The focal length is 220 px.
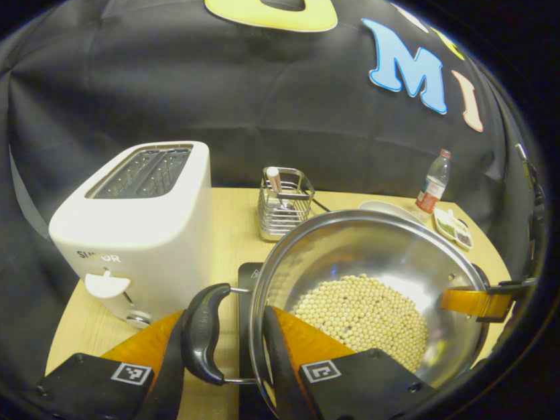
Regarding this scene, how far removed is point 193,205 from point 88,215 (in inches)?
3.14

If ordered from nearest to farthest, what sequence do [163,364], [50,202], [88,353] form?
[163,364], [88,353], [50,202]

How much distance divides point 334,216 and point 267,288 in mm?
119

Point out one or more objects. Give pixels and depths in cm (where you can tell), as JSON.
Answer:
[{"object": "white toaster", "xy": [136, 229], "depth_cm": 10.7}, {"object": "pot", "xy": [364, 290], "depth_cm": 23.4}, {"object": "wire rack", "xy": [285, 201]}]

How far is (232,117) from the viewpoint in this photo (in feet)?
1.265

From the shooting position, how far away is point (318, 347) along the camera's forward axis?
89 mm

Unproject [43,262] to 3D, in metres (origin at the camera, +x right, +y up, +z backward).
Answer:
(-0.516, -0.135, -0.238)

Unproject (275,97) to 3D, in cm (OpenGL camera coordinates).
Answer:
(0.7, 25.7, -38.0)

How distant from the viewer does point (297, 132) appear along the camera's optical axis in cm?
43.9

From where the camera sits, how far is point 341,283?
0.240 meters

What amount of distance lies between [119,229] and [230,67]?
0.391 m

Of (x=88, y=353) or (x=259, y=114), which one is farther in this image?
(x=259, y=114)

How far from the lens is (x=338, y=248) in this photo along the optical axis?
24.4 centimetres

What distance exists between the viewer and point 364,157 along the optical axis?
1.699 feet

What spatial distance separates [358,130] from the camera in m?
0.467

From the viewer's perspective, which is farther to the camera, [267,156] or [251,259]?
[267,156]

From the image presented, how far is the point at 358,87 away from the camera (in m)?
0.402

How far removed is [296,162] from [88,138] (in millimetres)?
478
